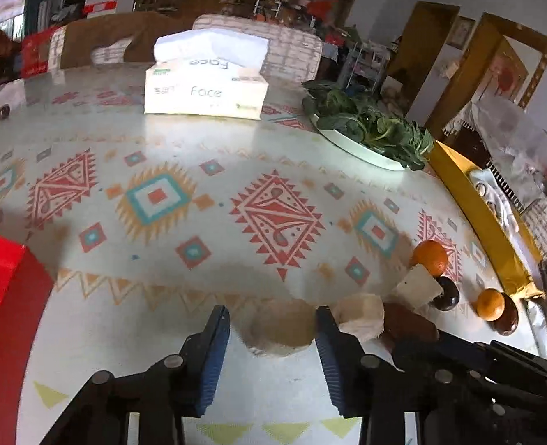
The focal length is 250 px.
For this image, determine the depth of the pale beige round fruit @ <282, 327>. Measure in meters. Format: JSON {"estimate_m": 0.098}
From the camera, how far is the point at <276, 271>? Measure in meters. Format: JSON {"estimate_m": 0.154}
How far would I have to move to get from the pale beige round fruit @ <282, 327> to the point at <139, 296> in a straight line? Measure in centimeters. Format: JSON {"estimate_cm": 7.8}
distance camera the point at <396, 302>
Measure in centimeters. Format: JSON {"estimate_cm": 14.7}
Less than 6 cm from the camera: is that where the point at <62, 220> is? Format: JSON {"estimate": false}
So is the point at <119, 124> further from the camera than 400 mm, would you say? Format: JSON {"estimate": false}
